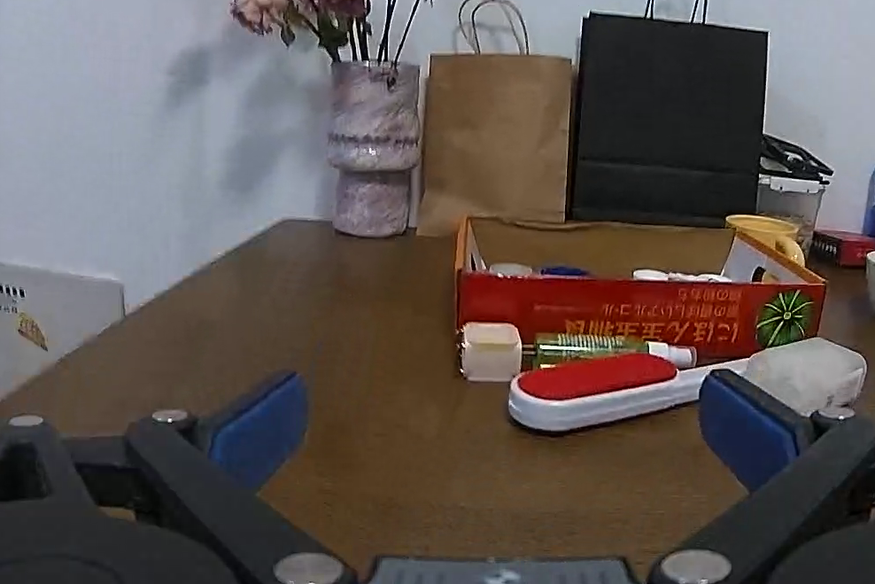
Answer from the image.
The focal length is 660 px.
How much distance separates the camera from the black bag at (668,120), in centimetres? 86.0 cm
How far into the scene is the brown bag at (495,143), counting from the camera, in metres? 0.921 m
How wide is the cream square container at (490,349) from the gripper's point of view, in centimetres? 4.8 cm
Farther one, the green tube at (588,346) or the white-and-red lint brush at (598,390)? the green tube
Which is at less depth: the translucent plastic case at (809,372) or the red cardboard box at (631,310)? the translucent plastic case
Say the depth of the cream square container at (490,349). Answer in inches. 19.0 in
